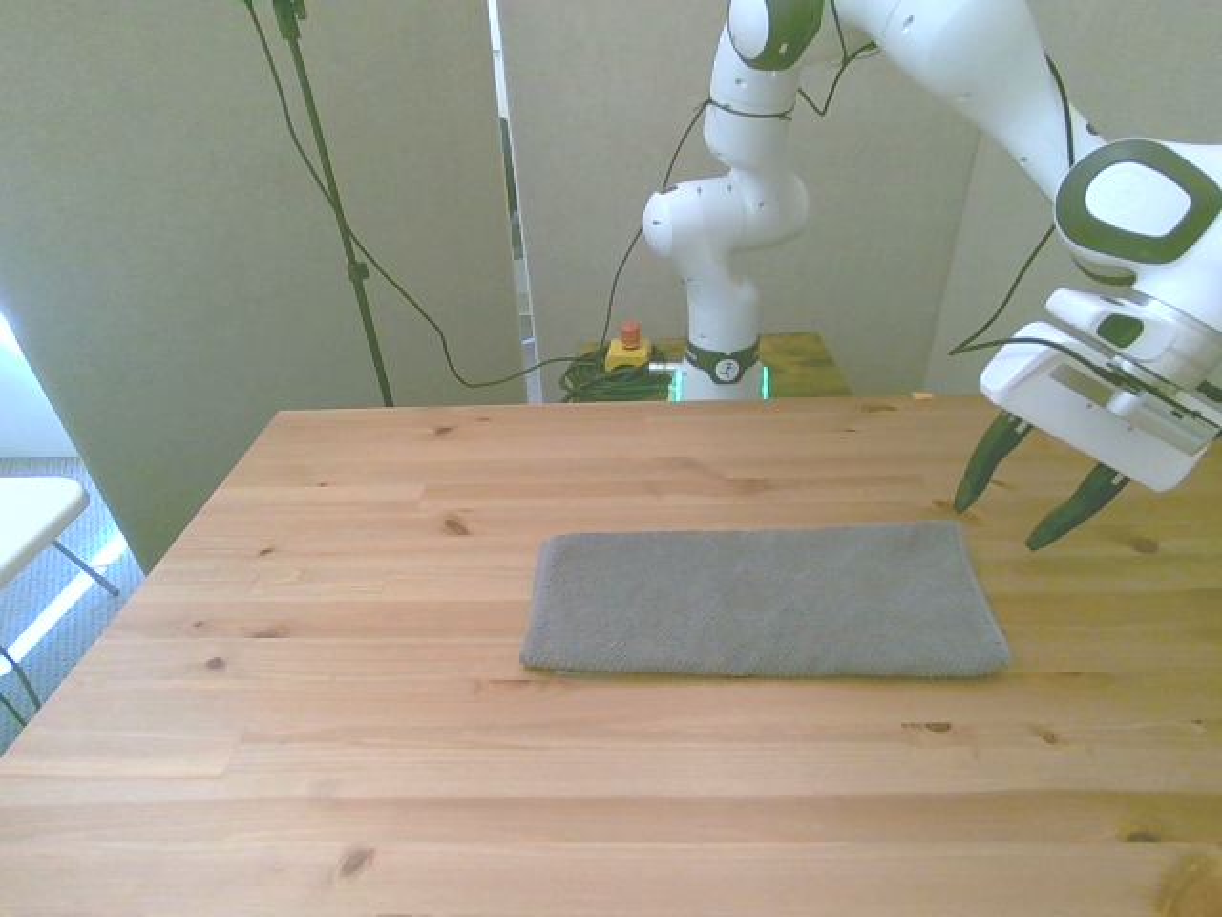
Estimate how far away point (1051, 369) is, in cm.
59.5
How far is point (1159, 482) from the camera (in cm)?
63.7
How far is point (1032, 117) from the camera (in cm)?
70.1
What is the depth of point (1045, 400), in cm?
60.6
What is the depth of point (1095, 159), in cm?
58.5
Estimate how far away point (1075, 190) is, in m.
0.591
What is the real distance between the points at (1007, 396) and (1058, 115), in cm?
29.7
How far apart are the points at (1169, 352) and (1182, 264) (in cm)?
6.6
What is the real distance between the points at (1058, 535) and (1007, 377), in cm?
17.5
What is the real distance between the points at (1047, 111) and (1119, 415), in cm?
30.0
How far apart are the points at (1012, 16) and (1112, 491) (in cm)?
41.7
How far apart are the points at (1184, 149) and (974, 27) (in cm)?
19.8
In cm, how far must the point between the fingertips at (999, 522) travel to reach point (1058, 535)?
5.1
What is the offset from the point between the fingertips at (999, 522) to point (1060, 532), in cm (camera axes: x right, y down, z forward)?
5.0, 0.8, -0.9
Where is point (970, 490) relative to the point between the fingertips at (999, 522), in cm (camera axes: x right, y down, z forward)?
-3.7, -3.0, -2.2
